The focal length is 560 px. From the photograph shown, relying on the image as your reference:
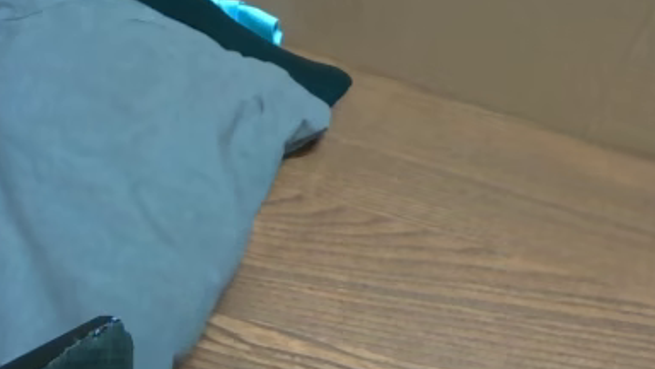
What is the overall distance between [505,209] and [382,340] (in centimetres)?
19.2

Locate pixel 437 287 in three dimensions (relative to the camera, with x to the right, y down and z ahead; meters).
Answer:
(0.072, 0.067, 0.356)

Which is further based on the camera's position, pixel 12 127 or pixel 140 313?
pixel 12 127

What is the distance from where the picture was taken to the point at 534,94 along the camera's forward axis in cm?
58.3

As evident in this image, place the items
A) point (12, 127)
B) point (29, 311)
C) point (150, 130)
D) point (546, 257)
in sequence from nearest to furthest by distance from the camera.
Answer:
1. point (29, 311)
2. point (12, 127)
3. point (150, 130)
4. point (546, 257)

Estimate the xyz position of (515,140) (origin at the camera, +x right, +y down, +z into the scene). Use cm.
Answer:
(19.6, -4.5, 55.6)

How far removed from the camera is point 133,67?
0.40 metres

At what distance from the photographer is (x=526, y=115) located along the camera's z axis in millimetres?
598

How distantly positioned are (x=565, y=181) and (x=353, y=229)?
0.25 meters

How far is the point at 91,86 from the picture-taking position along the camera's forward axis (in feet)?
1.21

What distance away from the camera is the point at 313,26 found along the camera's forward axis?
0.58 m

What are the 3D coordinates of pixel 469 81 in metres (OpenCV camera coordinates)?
(0.156, -0.113, 0.587)

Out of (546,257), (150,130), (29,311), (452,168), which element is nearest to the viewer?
(29,311)

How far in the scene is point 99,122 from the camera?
33.9cm

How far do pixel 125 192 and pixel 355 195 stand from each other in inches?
6.76

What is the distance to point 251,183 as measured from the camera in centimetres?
36.2

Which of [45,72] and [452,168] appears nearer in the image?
[45,72]

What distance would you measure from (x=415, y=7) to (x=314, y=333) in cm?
37.0

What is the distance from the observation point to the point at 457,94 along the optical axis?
599mm

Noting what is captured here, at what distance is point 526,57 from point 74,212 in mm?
458

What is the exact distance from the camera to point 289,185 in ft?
1.34

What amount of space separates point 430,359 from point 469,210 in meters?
0.16

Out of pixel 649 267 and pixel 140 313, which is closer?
pixel 140 313
